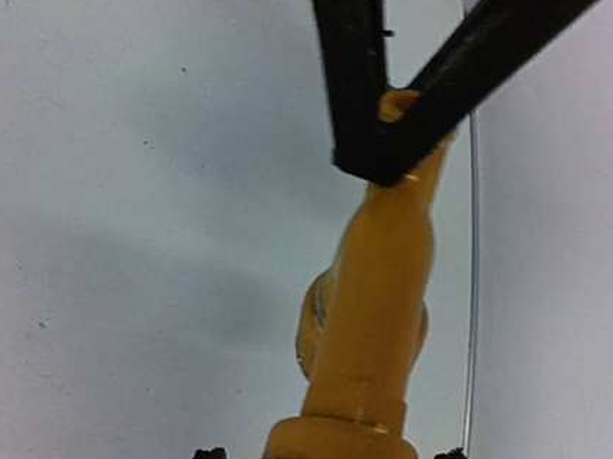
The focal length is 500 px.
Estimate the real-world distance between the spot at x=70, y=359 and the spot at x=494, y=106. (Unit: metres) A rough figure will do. 0.58m.
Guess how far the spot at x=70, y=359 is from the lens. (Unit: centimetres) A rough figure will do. 22cm.
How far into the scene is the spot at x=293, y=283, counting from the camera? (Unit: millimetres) 337mm.
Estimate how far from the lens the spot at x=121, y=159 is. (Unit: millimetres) 260mm.
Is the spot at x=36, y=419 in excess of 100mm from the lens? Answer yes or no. Yes.
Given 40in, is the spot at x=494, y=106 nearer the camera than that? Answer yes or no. Yes.
